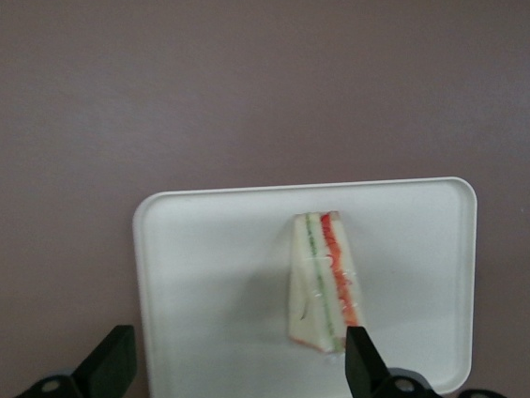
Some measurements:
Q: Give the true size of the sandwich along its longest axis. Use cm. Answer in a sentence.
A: The longest visible dimension of the sandwich is 13.7cm.
